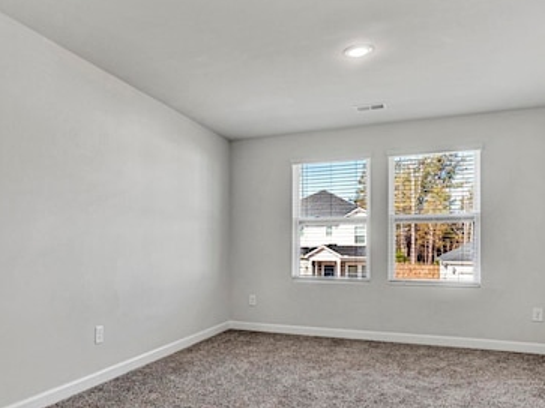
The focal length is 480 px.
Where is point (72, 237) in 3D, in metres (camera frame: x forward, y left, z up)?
(3.09, 1.36, -0.23)

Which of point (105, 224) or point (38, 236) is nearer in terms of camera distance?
point (38, 236)

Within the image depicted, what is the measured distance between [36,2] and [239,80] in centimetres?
168

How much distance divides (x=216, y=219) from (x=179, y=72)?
2149mm

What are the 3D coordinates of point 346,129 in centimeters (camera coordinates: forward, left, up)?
(555, -77, 80)

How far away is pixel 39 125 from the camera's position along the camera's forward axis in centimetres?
285

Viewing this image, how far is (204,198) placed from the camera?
17.0ft

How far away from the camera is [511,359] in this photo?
4566 millimetres

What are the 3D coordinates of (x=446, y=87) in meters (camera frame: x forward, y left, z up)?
(4.28, -1.38, 0.93)

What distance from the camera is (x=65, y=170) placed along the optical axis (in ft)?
10.00

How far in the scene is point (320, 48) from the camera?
3.37 metres

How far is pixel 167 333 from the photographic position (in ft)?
14.0

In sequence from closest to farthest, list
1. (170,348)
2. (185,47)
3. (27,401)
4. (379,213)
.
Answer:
(27,401) → (185,47) → (170,348) → (379,213)

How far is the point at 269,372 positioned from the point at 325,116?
103 inches

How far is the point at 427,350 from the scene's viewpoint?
15.9 ft

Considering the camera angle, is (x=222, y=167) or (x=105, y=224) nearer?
(x=105, y=224)

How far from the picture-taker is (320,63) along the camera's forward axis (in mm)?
3639

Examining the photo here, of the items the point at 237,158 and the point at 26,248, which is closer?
the point at 26,248

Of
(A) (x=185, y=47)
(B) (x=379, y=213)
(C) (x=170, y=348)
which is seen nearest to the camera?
(A) (x=185, y=47)

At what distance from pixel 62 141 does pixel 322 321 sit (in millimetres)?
3532

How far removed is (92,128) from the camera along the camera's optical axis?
336cm

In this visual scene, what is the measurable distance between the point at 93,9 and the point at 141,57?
0.69 m

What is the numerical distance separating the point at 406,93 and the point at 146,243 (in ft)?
8.39
